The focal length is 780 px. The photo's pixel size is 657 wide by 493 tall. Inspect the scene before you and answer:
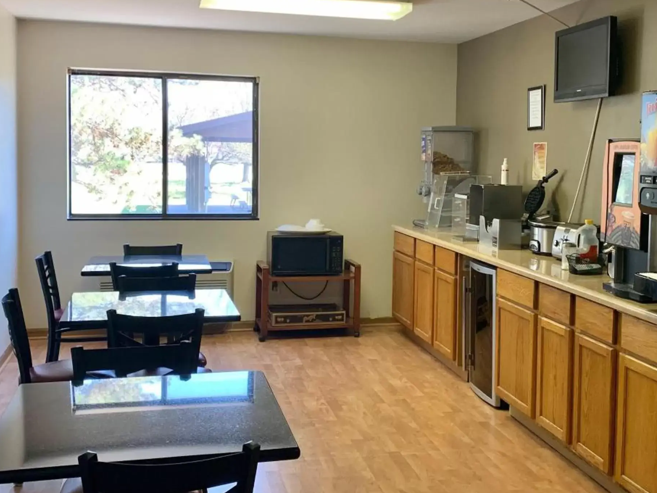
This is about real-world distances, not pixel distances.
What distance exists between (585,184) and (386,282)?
265cm

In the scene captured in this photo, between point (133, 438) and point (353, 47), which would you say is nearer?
point (133, 438)

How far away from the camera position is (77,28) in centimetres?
628

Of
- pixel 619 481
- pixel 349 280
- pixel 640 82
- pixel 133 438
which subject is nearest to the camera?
pixel 133 438

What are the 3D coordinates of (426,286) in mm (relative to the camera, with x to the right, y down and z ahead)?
(738, 297, 5851)

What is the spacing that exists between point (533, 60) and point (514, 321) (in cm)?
203

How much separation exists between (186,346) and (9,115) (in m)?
3.86

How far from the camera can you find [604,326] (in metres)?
3.37

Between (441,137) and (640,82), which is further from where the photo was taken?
(441,137)

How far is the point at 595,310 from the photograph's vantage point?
3.44 m

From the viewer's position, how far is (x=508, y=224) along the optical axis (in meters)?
4.92

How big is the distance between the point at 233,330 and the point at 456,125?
259cm

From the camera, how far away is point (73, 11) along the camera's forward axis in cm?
570

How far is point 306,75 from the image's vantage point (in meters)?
6.64

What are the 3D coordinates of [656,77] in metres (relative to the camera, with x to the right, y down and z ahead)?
(1.71, -0.88, 3.94)

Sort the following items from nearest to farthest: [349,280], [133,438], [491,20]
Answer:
[133,438], [491,20], [349,280]

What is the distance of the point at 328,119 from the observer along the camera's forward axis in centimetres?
672

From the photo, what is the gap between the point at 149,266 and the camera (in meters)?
4.81

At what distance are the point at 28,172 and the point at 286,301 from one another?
90.3 inches

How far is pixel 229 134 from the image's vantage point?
6638mm

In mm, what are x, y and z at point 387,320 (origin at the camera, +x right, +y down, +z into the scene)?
(539, 665, 7035)

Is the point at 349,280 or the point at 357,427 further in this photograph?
the point at 349,280

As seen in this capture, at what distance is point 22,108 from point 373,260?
3.12m
